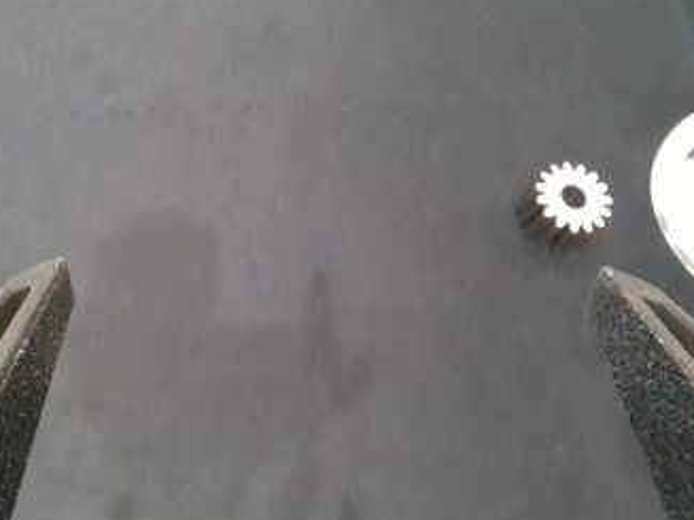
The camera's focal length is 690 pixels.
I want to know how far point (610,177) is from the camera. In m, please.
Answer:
0.428 m.
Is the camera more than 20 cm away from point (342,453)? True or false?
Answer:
True.
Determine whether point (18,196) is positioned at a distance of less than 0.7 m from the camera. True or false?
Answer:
True.
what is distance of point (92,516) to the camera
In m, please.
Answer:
0.289 m.
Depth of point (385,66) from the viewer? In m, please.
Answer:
0.428 m.
